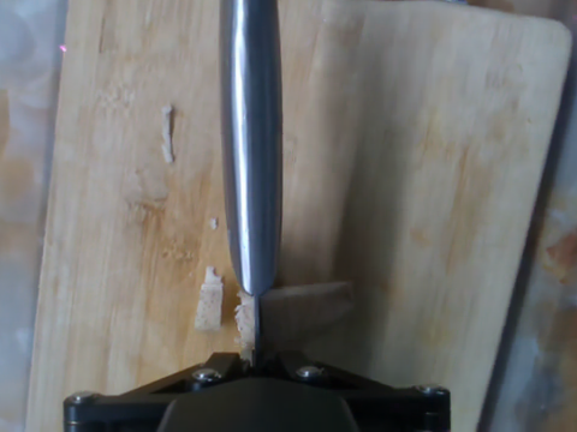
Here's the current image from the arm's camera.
**Less than 0.6 m from the camera: is that where point column 564, row 30 is?**
Yes.

**How far are point column 27, row 203 and point column 376, row 327 from each other? Reply in plain English.**
Estimated: 0.194 m.

**Check: point column 27, row 203 nearer than 0.7 m to camera?**
Yes.

**Any idea how far point column 298, row 280 is from point column 517, row 239? Reply in plain English.**
Somewhere around 0.109 m.

**Estimate how far from the lens point column 215, row 97 is. Reply in plain English.**
That's 0.258 m.

**please estimate depth for point column 190, row 141
Reply in plain English.**
Somewhere near 0.261 m.

**How far off is point column 376, row 327 from whoever took this picture? Reply in plain English.**
About 0.280 m from the camera.

